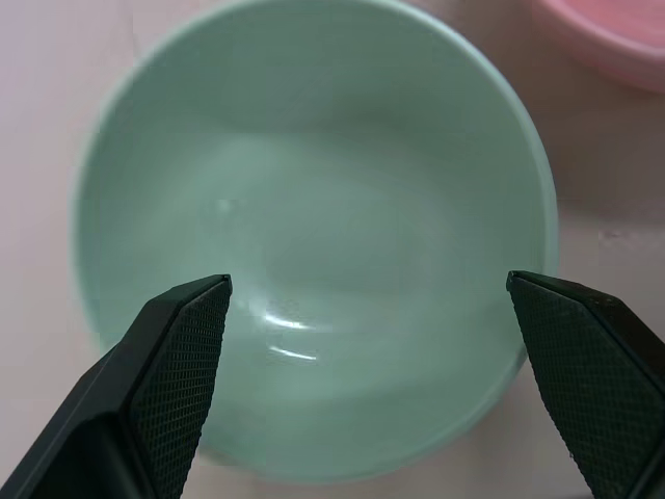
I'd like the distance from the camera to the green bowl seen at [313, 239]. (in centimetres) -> 16.0 centimetres
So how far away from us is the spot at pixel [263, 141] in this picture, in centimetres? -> 15.5 centimetres
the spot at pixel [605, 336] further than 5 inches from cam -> no
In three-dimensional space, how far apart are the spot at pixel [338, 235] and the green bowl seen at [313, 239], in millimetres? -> 10 millimetres
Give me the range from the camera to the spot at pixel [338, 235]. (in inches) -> 6.2 inches
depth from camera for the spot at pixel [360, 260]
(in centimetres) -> 15.5 centimetres
